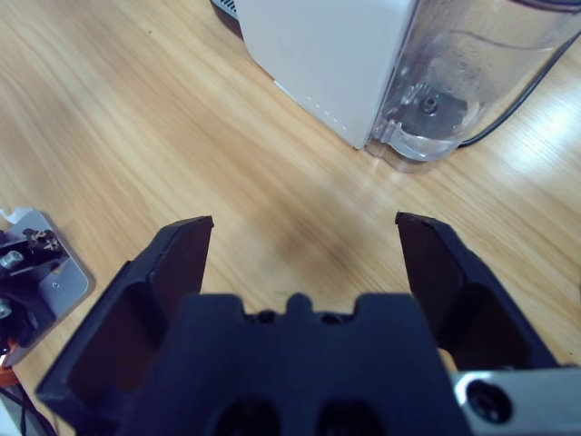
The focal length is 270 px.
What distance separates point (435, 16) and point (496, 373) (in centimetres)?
16.0

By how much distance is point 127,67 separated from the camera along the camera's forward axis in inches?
12.30

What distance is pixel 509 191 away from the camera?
0.839 ft

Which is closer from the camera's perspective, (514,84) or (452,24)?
(452,24)

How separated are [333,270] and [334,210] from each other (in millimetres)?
57

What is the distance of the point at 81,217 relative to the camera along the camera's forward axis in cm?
26.9

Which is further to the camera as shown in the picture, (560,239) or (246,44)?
(246,44)

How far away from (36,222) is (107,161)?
8.9 centimetres

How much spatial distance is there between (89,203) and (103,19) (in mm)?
254

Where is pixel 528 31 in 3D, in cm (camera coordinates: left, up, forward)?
(-10.4, 9.0, 11.6)

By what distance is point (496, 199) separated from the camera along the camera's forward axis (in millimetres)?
254

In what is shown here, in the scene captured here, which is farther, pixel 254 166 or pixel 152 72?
pixel 152 72

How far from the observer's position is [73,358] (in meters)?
0.052

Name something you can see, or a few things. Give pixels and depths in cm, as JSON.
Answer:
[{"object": "tank", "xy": [472, 74], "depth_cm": 14.7}]

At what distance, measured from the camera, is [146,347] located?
0.076m

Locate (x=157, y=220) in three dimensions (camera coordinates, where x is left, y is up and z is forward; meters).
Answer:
(0.138, 0.010, 0.264)

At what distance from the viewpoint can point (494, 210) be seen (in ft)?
0.827

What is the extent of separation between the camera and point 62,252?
0.809 feet
